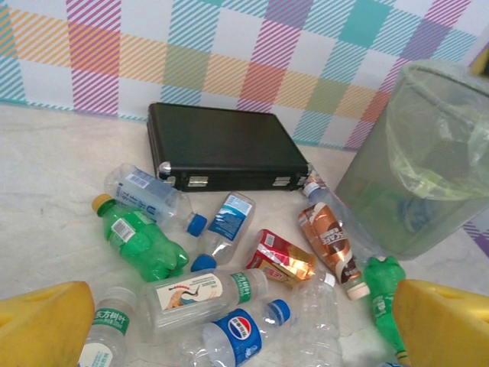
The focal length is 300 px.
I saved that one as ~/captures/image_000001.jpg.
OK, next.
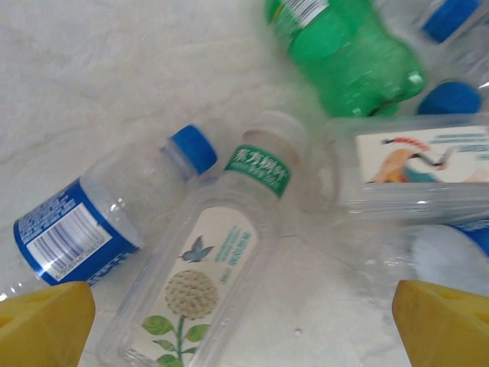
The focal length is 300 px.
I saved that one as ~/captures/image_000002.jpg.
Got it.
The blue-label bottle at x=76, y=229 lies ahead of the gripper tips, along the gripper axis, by 56 millimetres.
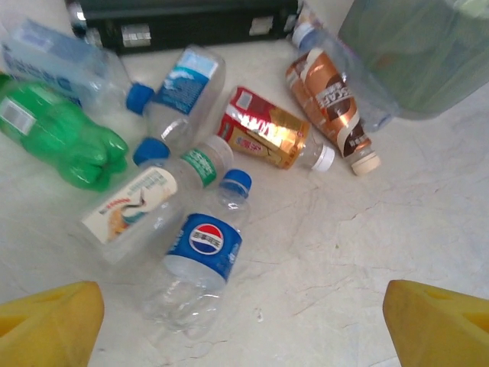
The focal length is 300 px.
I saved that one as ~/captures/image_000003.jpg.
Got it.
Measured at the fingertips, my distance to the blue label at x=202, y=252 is 145 millimetres.
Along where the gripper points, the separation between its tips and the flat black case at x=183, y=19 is 339 millimetres.
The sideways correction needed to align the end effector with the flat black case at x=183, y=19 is 67 millimetres left.
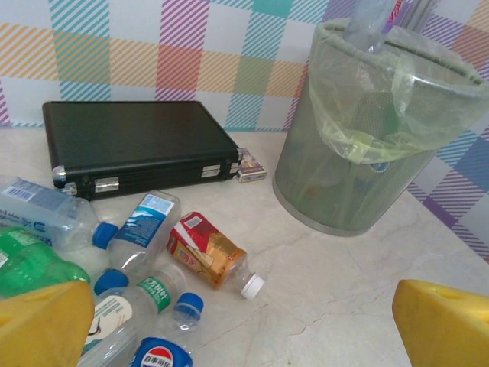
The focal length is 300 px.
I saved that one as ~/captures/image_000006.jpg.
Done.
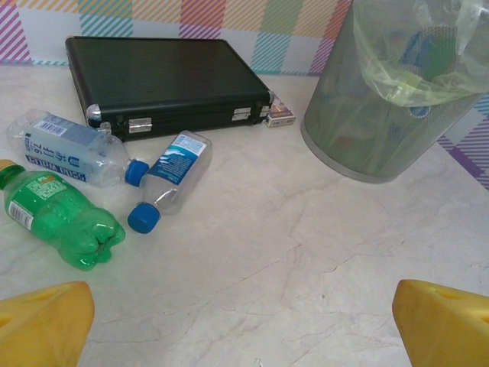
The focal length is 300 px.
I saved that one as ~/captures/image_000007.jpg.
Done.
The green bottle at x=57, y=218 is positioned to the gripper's left.
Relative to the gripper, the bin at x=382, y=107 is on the right.
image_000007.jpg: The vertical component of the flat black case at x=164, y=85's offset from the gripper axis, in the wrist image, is 9 millimetres up.
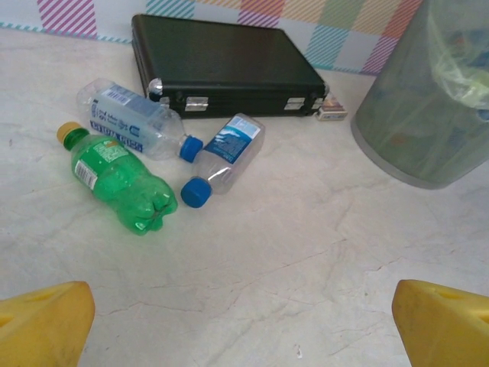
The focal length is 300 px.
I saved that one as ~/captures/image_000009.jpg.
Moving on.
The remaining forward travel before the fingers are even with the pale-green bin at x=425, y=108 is 346 millimetres.
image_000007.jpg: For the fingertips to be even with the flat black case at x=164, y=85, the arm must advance 405 millimetres.
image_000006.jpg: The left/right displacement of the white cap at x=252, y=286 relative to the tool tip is 15 millimetres right.
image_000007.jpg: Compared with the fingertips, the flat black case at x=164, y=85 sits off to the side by 114 millimetres left.
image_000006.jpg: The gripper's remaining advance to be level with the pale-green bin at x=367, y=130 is 306 millimetres.
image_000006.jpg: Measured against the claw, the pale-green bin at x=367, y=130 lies right.
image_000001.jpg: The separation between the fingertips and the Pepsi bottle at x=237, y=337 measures 265 millimetres.
